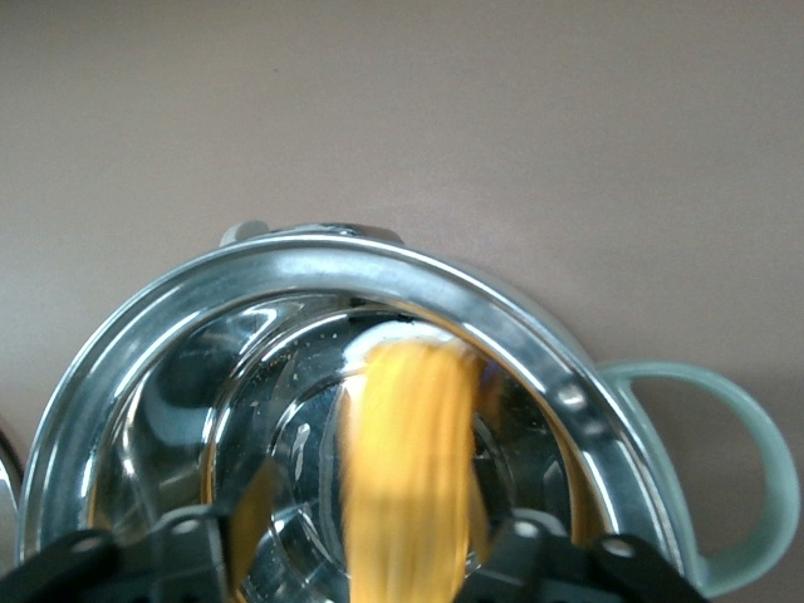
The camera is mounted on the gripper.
How far is the yellow-orange corn at x=408, y=466 from the tool's pointing line, up or down, in the wrist camera image? Tell me briefly. -> Jog 4 mm up.
What's the gripper-frame vertical offset between the gripper's line and the pot at x=378, y=258? Tell me briefly. -> Just 75 mm up.
How far do the fingertips need to slide left or right to match up with the yellow-orange corn at x=408, y=466? Tell me briefly. -> Approximately 12 mm to the right.
